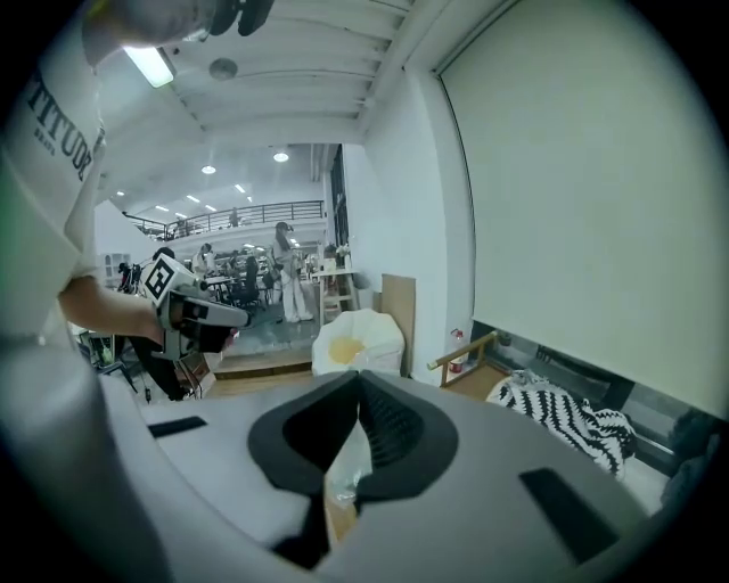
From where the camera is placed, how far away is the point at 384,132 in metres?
1.303

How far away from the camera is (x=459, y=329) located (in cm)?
104.0

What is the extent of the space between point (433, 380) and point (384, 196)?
5.620 feet

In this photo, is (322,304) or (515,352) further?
(322,304)

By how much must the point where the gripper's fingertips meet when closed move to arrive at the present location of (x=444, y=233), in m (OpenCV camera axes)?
(0.482, -0.387, 0.800)

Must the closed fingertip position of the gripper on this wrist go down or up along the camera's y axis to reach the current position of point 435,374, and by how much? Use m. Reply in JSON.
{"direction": "down", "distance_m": 0.551}

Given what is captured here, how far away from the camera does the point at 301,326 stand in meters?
2.512

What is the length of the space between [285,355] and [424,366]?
1.477 meters

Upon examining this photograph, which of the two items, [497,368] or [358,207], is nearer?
[497,368]

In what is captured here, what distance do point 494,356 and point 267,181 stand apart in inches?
258.33

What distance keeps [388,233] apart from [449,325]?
1030 mm

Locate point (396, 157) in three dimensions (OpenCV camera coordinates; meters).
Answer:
(0.296, -1.131, 1.223)

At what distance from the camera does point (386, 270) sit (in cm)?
180.4

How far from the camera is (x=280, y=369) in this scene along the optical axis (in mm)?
1637

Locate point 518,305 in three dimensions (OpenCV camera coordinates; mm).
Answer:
(822, 71, 721)

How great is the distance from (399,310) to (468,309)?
0.661 m

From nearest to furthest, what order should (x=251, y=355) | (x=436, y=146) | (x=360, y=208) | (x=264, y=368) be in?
1. (x=436, y=146)
2. (x=264, y=368)
3. (x=251, y=355)
4. (x=360, y=208)

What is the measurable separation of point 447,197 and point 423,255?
415mm

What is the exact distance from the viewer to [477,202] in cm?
85.2

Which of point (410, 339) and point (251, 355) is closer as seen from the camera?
point (410, 339)

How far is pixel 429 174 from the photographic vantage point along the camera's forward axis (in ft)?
2.989

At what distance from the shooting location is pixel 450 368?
104.4 cm

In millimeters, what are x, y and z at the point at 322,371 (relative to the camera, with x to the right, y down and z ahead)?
(-329, 678, 1378)

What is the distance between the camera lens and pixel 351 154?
2395 millimetres

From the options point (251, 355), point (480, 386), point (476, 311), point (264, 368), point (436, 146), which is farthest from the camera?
point (251, 355)

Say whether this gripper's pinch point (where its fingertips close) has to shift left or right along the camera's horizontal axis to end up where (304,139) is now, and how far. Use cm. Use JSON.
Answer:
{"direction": "left", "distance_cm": 66.7}

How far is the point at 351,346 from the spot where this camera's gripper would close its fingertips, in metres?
1.611
